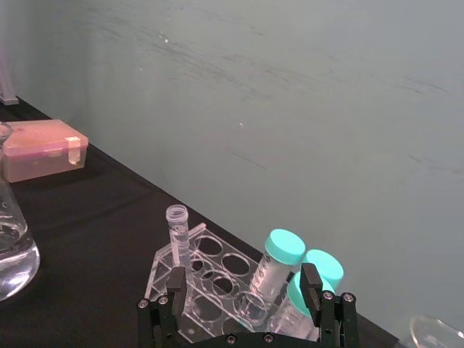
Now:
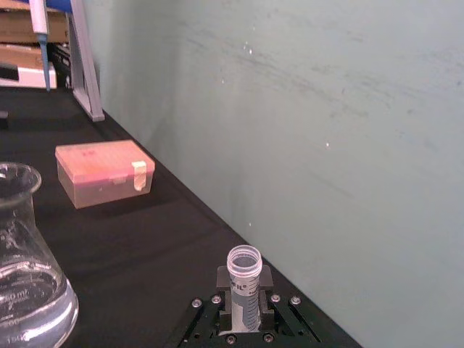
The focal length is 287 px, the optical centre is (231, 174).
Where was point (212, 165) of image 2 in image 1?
[135, 152]
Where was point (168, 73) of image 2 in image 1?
[80, 60]
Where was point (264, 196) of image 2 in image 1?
[189, 175]
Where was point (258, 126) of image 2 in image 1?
[178, 111]
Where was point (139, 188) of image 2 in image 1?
[74, 162]
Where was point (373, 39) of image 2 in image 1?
[270, 34]
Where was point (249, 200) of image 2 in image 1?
[175, 181]
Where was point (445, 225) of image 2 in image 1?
[330, 180]
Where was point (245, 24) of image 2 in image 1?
[159, 14]
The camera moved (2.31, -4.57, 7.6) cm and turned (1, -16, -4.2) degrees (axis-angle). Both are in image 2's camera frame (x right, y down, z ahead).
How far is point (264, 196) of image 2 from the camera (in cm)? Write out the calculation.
In image 1: (189, 175)
Lens distortion: small
With the camera's turn undone = (189, 175) rotated by (-1, 16, 4.2) degrees = (269, 180)
Shift in y = 180 - 196 = -16 px
Pixels from centre = 180 - 174 = 6 px
Depth = (focal length * move down - pixels from centre * move ahead) / shift = (287 * (-4.57) - 6 * 7.6) / (-16) = (-1311.59 - 45.6) / (-16) = -1357.19 / (-16) = 84.8 cm
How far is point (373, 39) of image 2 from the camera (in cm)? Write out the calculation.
In image 1: (270, 34)
Lens distortion: small
With the camera's turn undone = (270, 34) rotated by (-1, 16, 4.2) degrees = (368, 35)
Shift in x = 368 - 373 = -5 px, too small to triangulate
Estimated depth: about 56.2 cm
